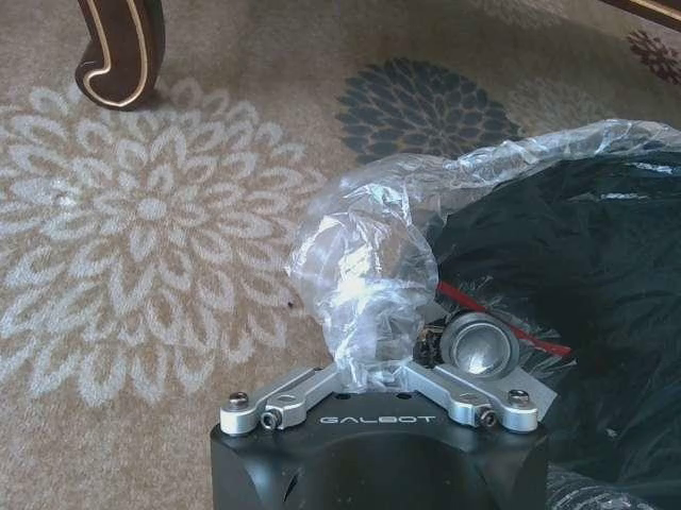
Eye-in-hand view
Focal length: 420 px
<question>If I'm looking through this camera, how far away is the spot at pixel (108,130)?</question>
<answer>Approximately 52.3 cm</answer>
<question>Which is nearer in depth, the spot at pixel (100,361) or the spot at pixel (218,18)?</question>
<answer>The spot at pixel (100,361)</answer>
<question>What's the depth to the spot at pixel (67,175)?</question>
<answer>Approximately 48.0 cm</answer>
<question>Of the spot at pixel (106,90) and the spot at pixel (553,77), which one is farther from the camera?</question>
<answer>The spot at pixel (553,77)</answer>
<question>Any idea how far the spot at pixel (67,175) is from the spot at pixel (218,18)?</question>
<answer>Approximately 37.3 cm</answer>
